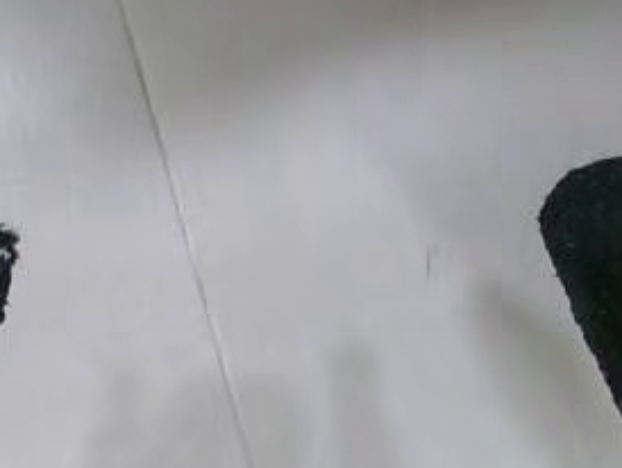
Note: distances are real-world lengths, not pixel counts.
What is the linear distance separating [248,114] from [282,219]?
0.04m

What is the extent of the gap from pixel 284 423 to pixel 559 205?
10.17 inches

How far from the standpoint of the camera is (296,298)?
34.0cm

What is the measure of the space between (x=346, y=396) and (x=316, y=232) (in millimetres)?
59

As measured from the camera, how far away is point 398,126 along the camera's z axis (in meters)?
0.32

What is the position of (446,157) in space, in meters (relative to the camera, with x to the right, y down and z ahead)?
(0.046, -0.026, 0.322)

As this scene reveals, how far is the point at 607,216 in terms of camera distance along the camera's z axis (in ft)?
0.31

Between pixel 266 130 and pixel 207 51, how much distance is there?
36 mm

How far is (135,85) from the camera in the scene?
13.38 inches

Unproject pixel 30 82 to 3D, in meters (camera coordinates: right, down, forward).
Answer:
(-0.111, -0.059, 0.353)

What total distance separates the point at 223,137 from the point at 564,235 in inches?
9.66

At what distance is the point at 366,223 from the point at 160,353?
0.10 m

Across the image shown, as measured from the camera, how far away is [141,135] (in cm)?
34.3

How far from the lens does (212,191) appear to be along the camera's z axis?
341 millimetres

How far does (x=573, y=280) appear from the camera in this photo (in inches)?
3.97

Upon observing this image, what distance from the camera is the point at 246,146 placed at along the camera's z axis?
1.099ft

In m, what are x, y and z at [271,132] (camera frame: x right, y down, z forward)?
(-0.015, -0.036, 0.332)

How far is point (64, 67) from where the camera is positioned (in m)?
0.35
